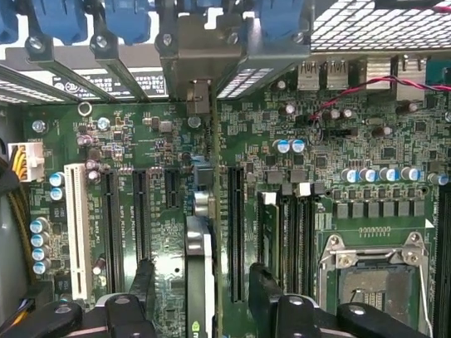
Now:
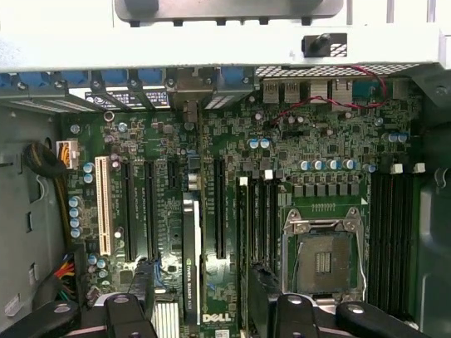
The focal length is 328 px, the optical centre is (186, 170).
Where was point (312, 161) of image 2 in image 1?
[361, 170]
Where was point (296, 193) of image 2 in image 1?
[339, 213]
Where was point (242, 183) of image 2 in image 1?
[268, 201]
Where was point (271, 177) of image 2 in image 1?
[308, 192]
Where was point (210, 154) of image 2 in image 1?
[223, 161]
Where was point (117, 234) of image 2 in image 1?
[96, 270]
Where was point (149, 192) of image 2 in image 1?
[139, 212]
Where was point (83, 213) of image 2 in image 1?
[51, 241]
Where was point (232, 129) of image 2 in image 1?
[252, 127]
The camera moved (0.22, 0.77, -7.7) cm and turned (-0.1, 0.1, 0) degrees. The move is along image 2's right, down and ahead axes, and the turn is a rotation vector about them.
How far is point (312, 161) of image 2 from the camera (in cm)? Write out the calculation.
Same point in image 1: (361, 170)
Lens distortion: small
Without the rotation = (361, 170) rotated by (0.1, -0.1, 0) degrees = (360, 169)
Disparity in x = 360 - 312 = 48 px
Pixels from centre = 360 - 186 = 174 px
Depth = (focal length × move right - pixels from centre × move ahead) / disparity = (328 × 0.22 - 174 × (-7.7)) / 48 = (72.16 - (-1339.8)) / 48 = 1411.96 / 48 = 29.4 cm
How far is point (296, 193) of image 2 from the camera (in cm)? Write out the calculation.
Same point in image 1: (339, 213)
Lens distortion: small
Without the rotation = (339, 213) rotated by (0.1, -0.1, 0) degrees = (338, 212)
Disparity in x = 338 - 296 = 42 px
Pixels from centre = 338 - 186 = 152 px
Depth = (focal length × move right - pixels from centre × move ahead) / disparity = (328 × 0.22 - 152 × (-7.7)) / 42 = (72.16 - (-1170.4)) / 42 = 1242.56 / 42 = 29.6 cm
